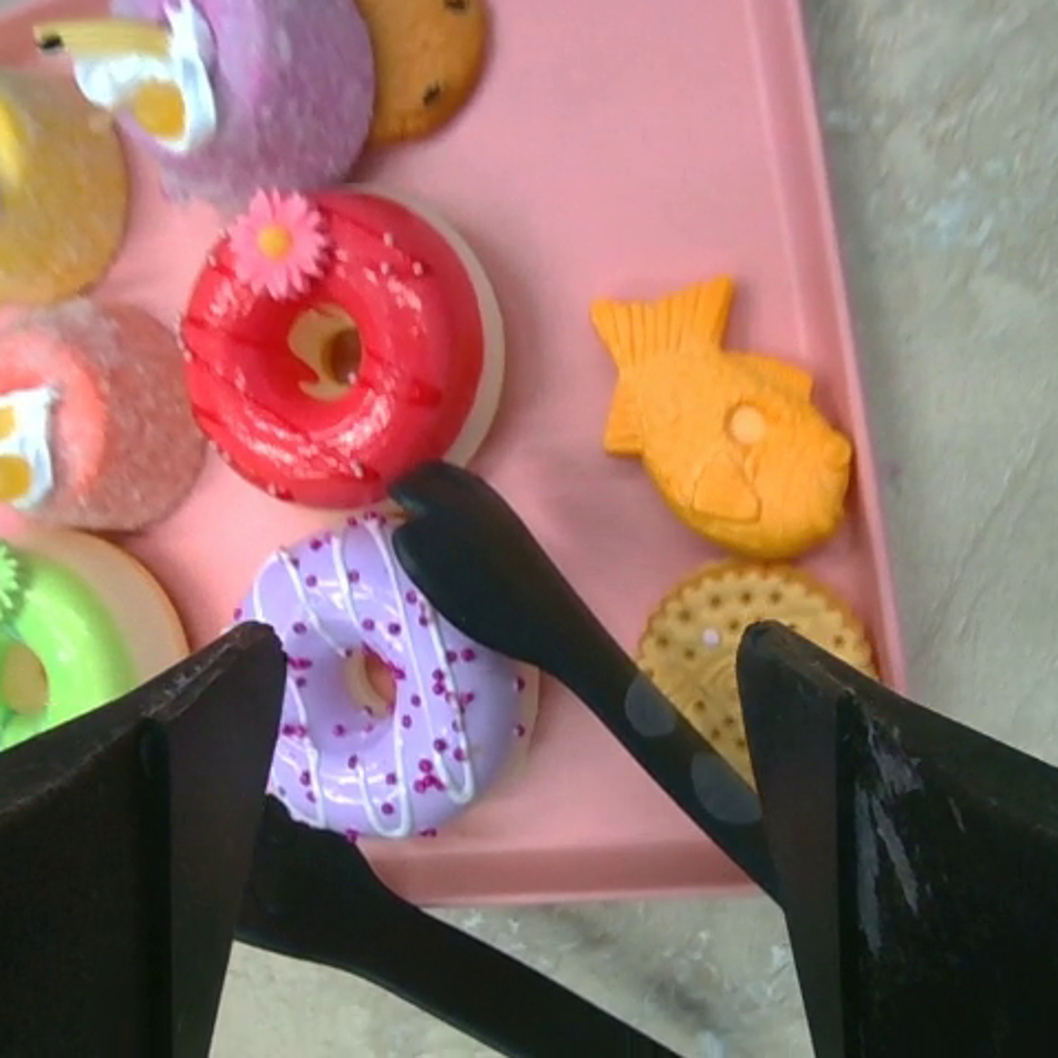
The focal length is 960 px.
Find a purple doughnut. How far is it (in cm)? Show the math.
Location: (380, 776)
Edges: (257, 578), (468, 801)
Span in the image = √((468 - 257)² + (801 - 578)²) = 307 px
Actual span ≈ 6.2 cm
Distance from the camera = focal length · actual span / span in the image = 960 · 6.2 / 307 = 19.4 cm
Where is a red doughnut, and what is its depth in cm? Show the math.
Location: (322, 450)
Edges: (328, 192), (359, 505)
Span in the image = √((359 - 328)² + (505 - 192)²) = 315 px
Actual span ≈ 6.1 cm
Distance from the camera = focal length · actual span / span in the image = 960 · 6.1 / 315 = 18.6 cm
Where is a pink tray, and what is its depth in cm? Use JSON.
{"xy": [620, 175], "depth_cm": 19.5}
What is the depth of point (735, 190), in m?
0.188
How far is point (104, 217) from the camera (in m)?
0.222
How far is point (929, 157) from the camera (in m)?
0.181
